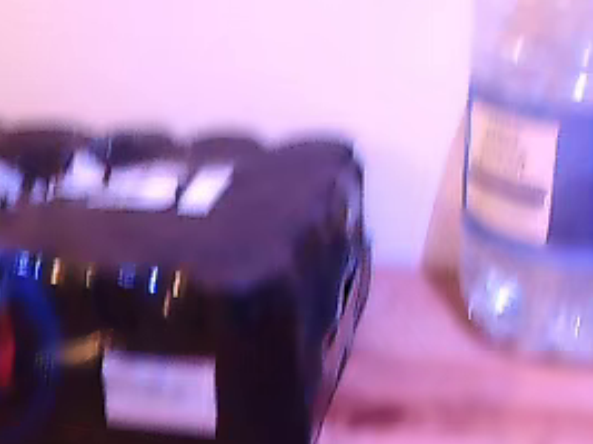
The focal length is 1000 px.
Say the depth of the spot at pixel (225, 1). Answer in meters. Estimated at 0.720m.
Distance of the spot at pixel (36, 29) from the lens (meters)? Approximately 0.762m.
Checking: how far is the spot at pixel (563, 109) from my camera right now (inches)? Close to 22.4in.
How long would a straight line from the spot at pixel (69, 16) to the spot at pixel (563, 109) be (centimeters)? About 37.2cm apart.
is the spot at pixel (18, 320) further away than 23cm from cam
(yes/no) yes
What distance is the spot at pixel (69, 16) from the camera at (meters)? The camera is 0.751m from the spot at pixel (69, 16).
